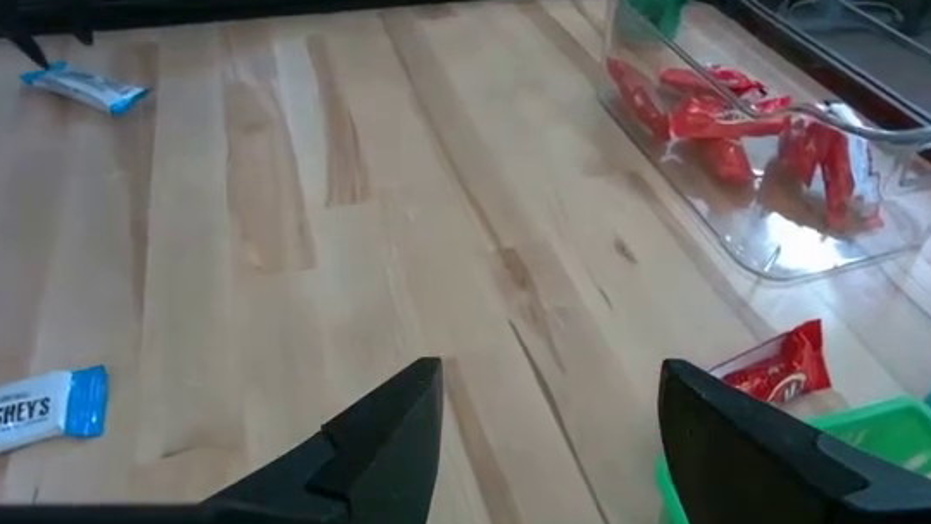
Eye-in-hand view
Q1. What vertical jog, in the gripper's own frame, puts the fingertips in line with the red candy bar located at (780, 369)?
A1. 0.067 meters down

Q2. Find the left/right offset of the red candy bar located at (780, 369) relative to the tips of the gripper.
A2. 0.112 meters to the right

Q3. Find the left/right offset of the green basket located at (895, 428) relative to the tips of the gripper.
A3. 0.133 meters to the right

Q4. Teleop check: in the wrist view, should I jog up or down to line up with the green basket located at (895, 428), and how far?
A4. 0.065 meters down

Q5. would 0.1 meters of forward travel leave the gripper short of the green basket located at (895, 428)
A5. nope

